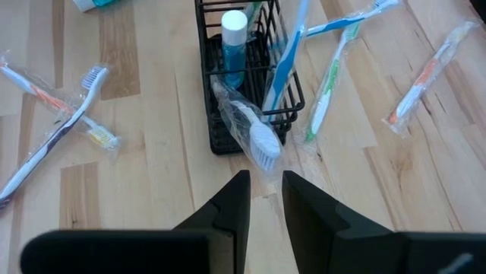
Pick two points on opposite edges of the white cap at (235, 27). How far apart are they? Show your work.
Real span ≈ 2.1 cm
Edges: (222, 27), (246, 27)
Span in the image = 246 − 222 = 24 px
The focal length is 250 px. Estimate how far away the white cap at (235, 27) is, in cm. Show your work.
Depth = focal length × real span / span in the image = 250 × 2.1 / 24 = 21.9 cm
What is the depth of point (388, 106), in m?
0.304
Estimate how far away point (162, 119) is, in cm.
28.5
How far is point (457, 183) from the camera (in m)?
0.276
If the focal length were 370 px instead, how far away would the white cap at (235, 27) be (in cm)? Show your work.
Depth = focal length × real span / span in the image = 370 × 2.1 / 24 = 32.4 cm
